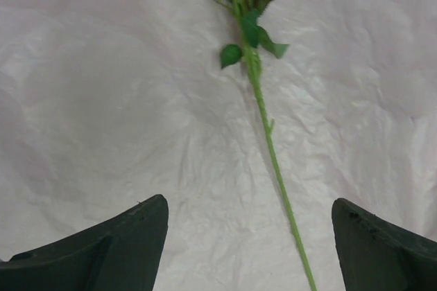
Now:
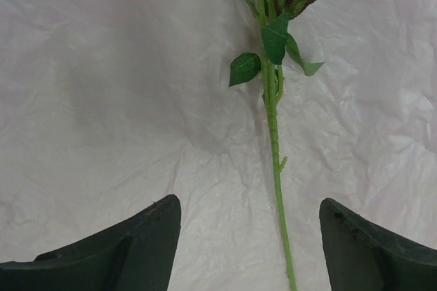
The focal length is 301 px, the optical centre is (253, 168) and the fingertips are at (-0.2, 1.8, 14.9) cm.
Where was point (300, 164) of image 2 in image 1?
[286, 131]
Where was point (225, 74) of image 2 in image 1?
[216, 63]
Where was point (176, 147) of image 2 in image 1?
[186, 122]
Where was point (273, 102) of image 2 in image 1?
[256, 78]
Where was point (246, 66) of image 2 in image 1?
[232, 53]
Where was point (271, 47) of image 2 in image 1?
[248, 34]
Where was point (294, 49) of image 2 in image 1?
[265, 38]
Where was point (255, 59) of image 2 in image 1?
[238, 48]
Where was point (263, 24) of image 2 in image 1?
[240, 19]
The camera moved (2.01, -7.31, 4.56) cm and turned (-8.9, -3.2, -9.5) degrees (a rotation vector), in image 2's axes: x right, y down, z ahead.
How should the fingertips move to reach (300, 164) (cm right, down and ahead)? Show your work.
Same point in image 1: (286, 131)
Lens distortion: small
With the camera's turn undone = (286, 131) rotated by (8.9, 3.2, 9.5) degrees = (314, 90)
Shift in y = 90 - 164 = -74 px
Pixels from centre = 90 - 168 = -78 px
Depth = (focal length * move down - pixels from centre * move ahead) / shift = (301 * (-7.31) - (-78) * 4.56) / (-74) = (-2200.31 - (-355.68)) / (-74) = -1844.63 / (-74) = 24.9 cm
Right of the camera = (x - centre x) * depth / focal length = (300 - 253) * 24.9 / 301 = 3.9 cm
Down from the camera = (y - centre y) * depth / focal length = (164 - 168) * 24.9 / 301 = -0.3 cm
From the fingertips = (right, down, depth) - fingertips = (3.9, -0.3, 24.9) - (-0.2, 1.8, 14.9) = (4.1, -2.1, 10.0) cm
Between the fingers? no
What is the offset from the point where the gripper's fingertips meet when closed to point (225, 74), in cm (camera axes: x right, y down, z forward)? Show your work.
Same point in image 1: (216, 63)
Lens distortion: small
With the camera's turn undone = (216, 63) rotated by (8.9, 3.2, 9.5) degrees = (254, 4)
Shift in y = 4 - 74 = -70 px
Pixels from centre = 4 - 168 = -164 px
Depth = (focal length * move down - pixels from centre * move ahead) / shift = (301 * (-7.31) - (-164) * 4.56) / (-70) = (-2200.31 - (-747.84)) / (-70) = -1452.47 / (-70) = 20.7 cm
Right of the camera = (x - centre x) * depth / focal length = (225 - 253) * 20.7 / 301 = -1.9 cm
Down from the camera = (y - centre y) * depth / focal length = (74 - 168) * 20.7 / 301 = -6.5 cm
From the fingertips = (right, down, depth) - fingertips = (-1.9, -6.5, 20.7) - (-0.2, 1.8, 14.9) = (-1.7, -8.3, 5.8) cm
Between the fingers? no
